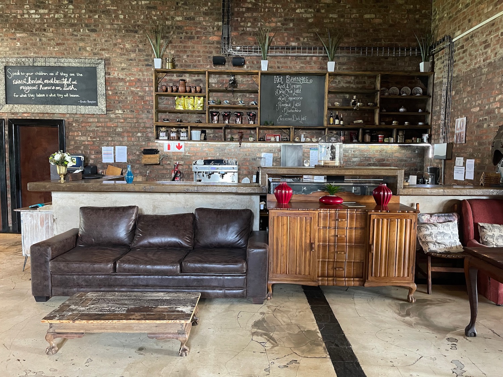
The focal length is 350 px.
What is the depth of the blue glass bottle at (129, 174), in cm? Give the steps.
Opposite edges: (129, 163), (129, 183)
Physical span ≈ 27.1 cm
Span in the image = 183 - 163 = 20 px
Distance = focal length · physical span / span in the image = 350 · 27.1 / 20 = 474.2 cm
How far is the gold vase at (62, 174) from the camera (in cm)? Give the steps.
Opposite edges: (60, 164), (63, 182)
Physical span ≈ 21.8 cm
Span in the image = √((63 - 60)² + (182 - 164)²) = 18 px
Distance = focal length · physical span / span in the image = 350 · 21.8 / 18 = 423.9 cm
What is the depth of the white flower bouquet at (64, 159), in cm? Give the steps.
Opposite edges: (49, 157), (75, 162)
Physical span ≈ 33.1 cm
Span in the image = √((75 - 49)² + (162 - 157)²) = 26 px
Distance = focal length · physical span / span in the image = 350 · 33.1 / 26 = 445.6 cm
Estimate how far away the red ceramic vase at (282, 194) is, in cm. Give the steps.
Opposite edges: (283, 181), (283, 203)
Physical span ≈ 23.5 cm
Span in the image = 203 - 181 = 22 px
Distance = focal length · physical span / span in the image = 350 · 23.5 / 22 = 373.9 cm
